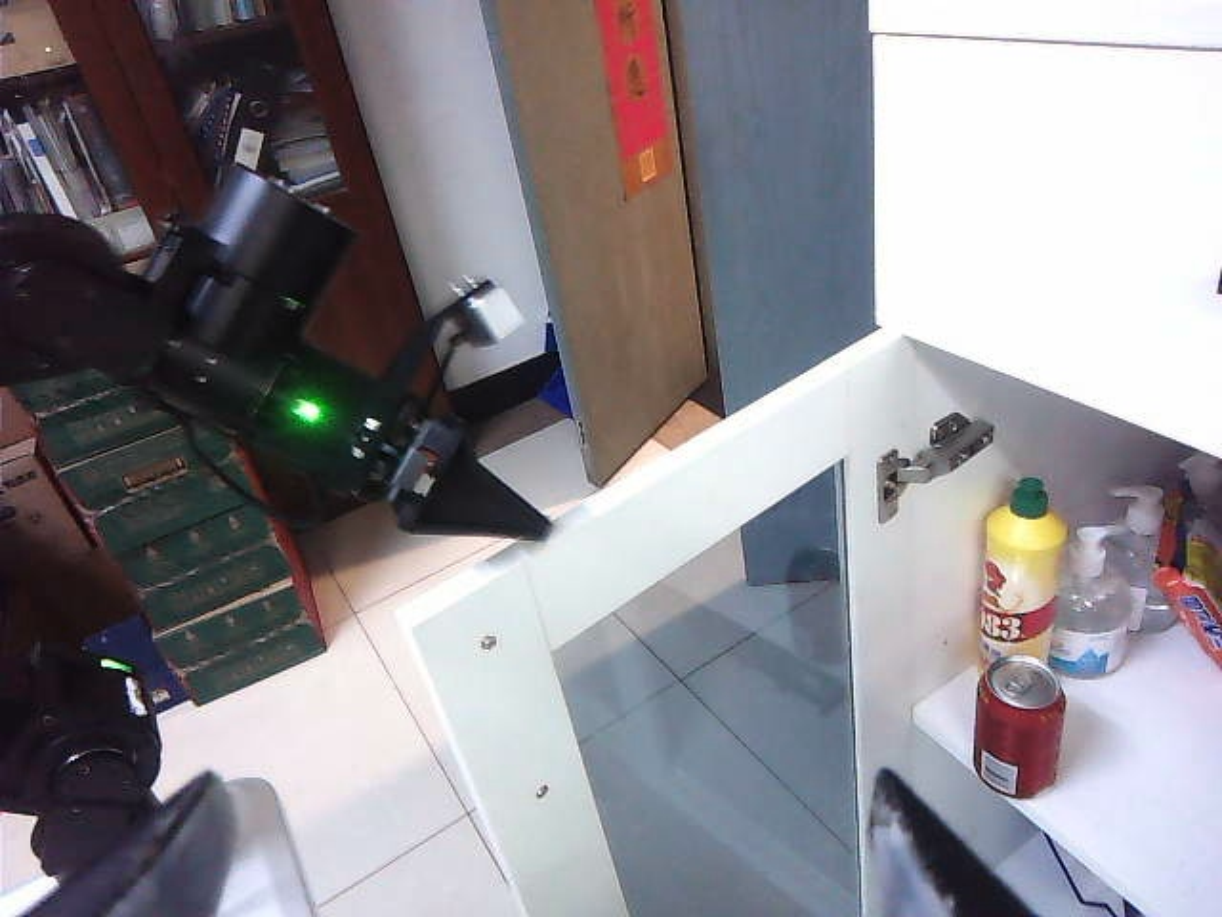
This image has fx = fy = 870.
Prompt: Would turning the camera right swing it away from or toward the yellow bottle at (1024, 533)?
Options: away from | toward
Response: toward

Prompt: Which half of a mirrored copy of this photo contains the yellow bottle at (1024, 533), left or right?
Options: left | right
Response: left

